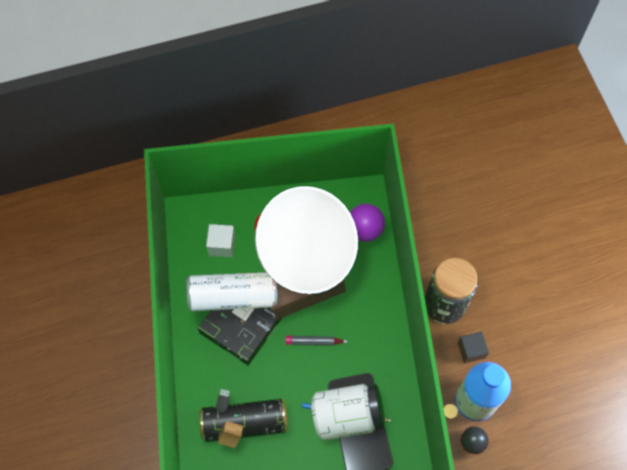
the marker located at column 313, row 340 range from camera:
4.8 feet.
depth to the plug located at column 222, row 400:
4.5 feet.
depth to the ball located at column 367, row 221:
4.8 feet.
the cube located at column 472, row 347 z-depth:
4.7 feet.
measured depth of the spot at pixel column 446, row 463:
4.1 feet.
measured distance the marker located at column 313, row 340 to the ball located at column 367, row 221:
0.7 feet.
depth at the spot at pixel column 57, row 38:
8.2 feet.
